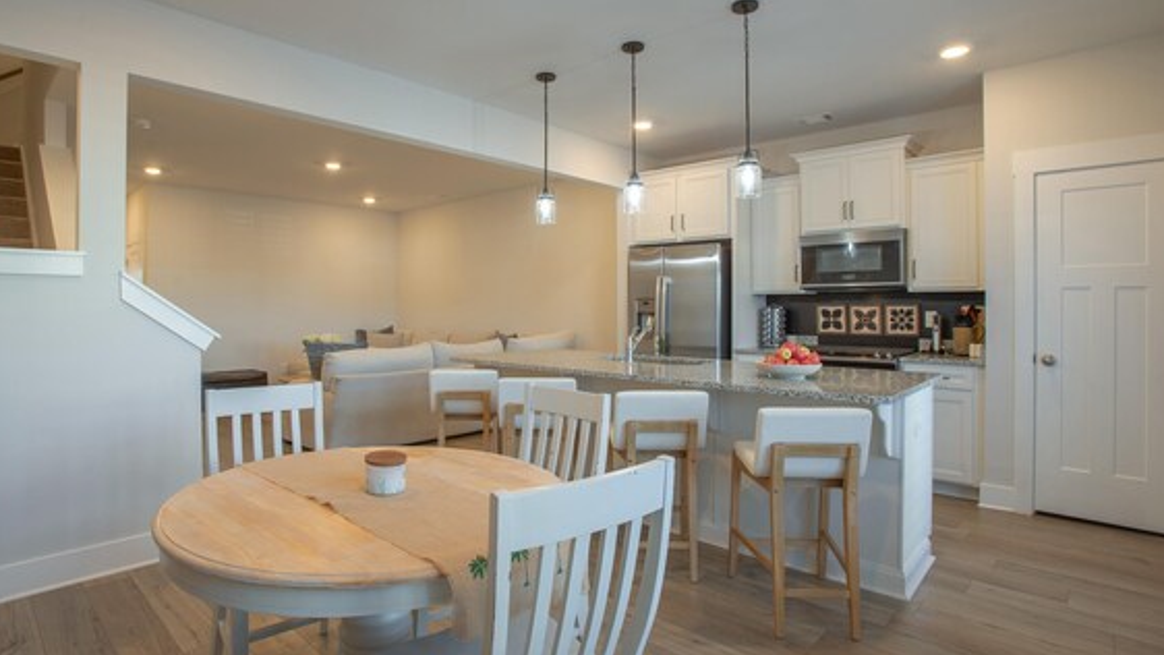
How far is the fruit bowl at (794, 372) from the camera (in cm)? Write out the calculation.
Edge pixels: (757, 368), (821, 369)
True span ≈ 29.5 cm
Span in the image = sqrt((821 - 757)^2 + (369 - 368)^2) = 64 px
Focal length ≈ 610 px
Depth = focal length * true span / span in the image = 610 * 29.5 / 64 = 281.2 cm
